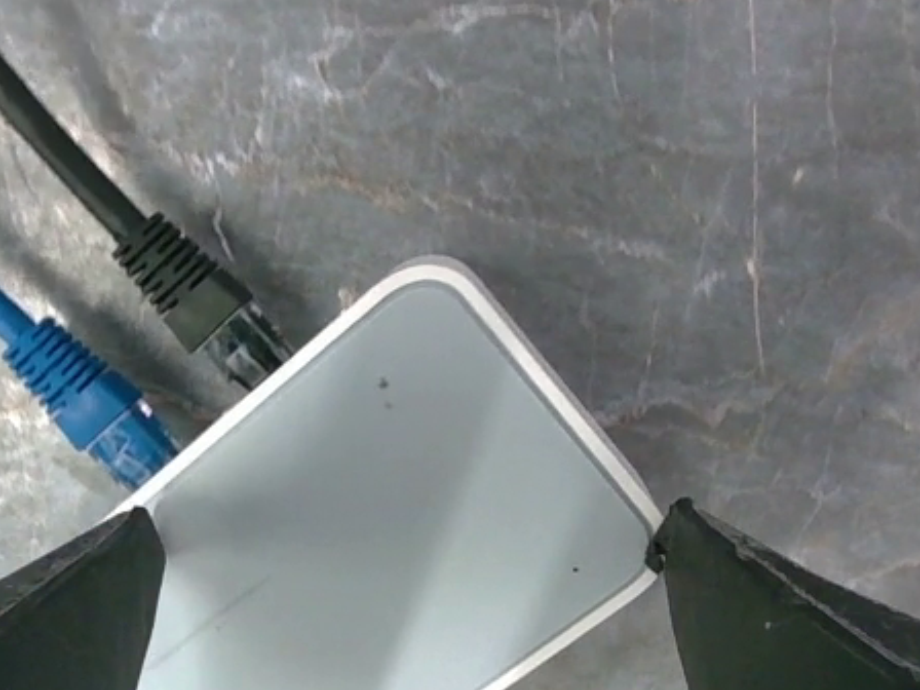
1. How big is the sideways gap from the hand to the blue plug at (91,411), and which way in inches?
From here, 2.2 in left.
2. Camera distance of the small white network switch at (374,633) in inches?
Looks like 6.1 in.
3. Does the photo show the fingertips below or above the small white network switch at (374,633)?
In the photo, the fingertips are above the small white network switch at (374,633).
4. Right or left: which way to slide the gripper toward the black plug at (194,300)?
For the black plug at (194,300), it's left.
